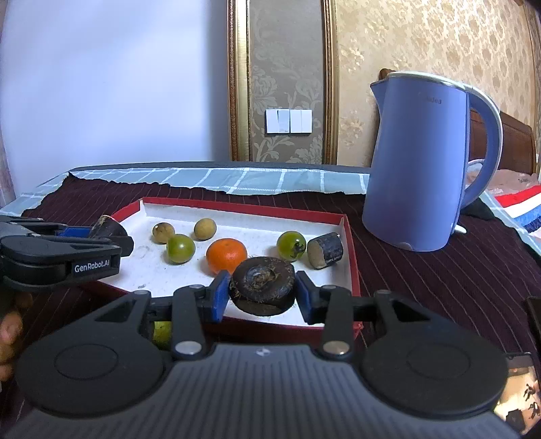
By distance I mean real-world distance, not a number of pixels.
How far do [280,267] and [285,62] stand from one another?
2.876 ft

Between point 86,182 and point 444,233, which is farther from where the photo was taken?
point 86,182

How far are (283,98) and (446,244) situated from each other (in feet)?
2.439

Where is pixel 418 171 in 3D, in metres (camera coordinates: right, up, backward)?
(0.191, 0.053, -0.265)

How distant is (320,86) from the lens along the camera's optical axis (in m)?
0.839

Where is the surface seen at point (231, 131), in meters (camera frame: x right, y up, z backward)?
(-0.112, 0.296, -0.857)

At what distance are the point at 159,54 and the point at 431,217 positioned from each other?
1032 mm

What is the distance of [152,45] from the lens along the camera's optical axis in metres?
0.764

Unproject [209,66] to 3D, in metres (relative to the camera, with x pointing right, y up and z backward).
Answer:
(-0.205, 0.569, -0.830)

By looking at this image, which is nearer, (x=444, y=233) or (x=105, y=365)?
(x=105, y=365)

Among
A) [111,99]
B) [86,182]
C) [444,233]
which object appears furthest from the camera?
[111,99]

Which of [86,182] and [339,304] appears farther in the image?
[86,182]

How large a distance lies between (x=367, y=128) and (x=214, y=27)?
0.757m

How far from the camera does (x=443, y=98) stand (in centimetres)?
21.7

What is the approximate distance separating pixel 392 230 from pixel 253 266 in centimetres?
24.8

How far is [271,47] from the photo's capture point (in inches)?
29.96

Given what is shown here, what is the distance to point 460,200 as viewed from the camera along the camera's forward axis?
0.275 meters

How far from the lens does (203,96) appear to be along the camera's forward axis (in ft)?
2.894

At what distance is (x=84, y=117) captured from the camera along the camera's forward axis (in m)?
0.838

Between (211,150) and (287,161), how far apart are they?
1.002ft

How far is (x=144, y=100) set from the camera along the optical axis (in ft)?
2.819

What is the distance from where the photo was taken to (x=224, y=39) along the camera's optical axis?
0.785 metres

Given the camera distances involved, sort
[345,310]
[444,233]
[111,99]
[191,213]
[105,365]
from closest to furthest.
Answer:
[105,365] < [345,310] < [444,233] < [191,213] < [111,99]
